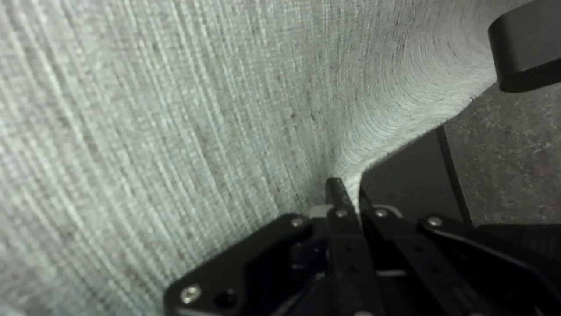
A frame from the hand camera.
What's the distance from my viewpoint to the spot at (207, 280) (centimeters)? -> 9.1
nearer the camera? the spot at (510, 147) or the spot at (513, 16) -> spot at (513, 16)
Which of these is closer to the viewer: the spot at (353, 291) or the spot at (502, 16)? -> spot at (353, 291)
